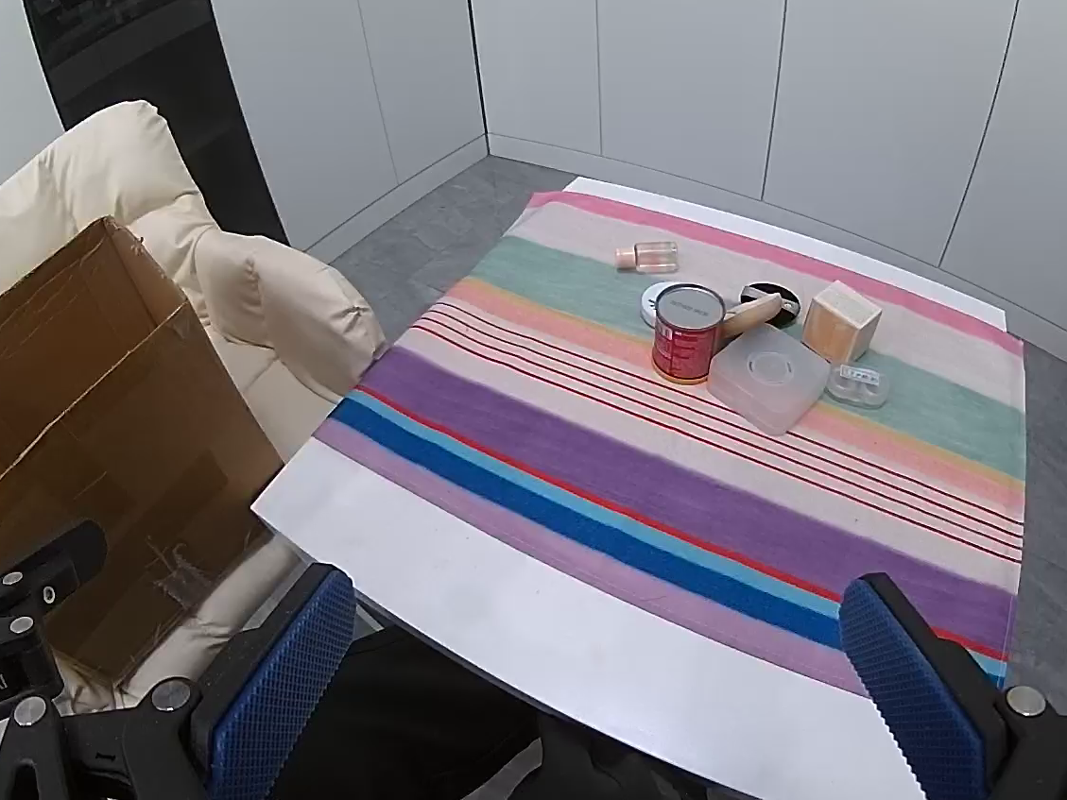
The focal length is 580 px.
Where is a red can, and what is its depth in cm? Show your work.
Position in the image: (687, 311)
Endpoints: (672, 380), (695, 285)
Apparent size = √((695 − 672)² + (380 − 285)²) = 98 px
True size ≈ 7.7 cm
Depth = focal length × true size ÷ apparent size = 580 × 7.7 ÷ 98 = 45.6 cm
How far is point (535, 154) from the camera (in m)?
1.611
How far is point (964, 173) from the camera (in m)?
0.969
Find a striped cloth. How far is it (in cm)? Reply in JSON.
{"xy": [524, 409], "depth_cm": 45.0}
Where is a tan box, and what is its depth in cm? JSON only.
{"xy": [839, 319], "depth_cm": 44.3}
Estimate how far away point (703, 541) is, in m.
0.373
